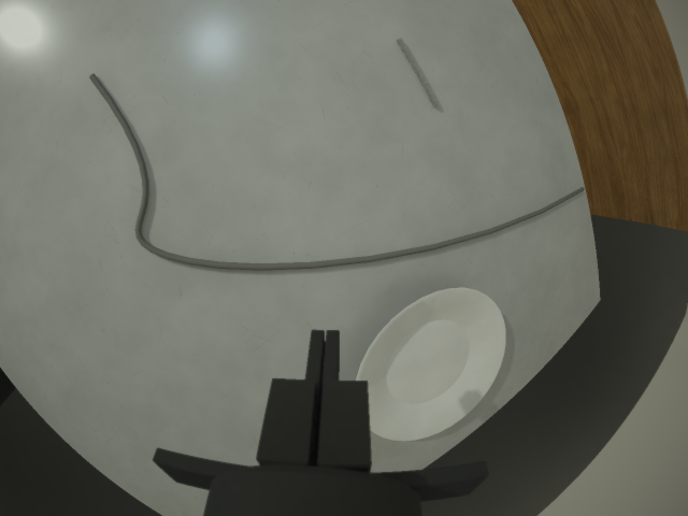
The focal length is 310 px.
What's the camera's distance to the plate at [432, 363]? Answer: 300 millimetres.
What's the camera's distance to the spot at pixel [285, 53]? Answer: 205 millimetres.
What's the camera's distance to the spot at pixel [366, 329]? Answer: 273 millimetres.
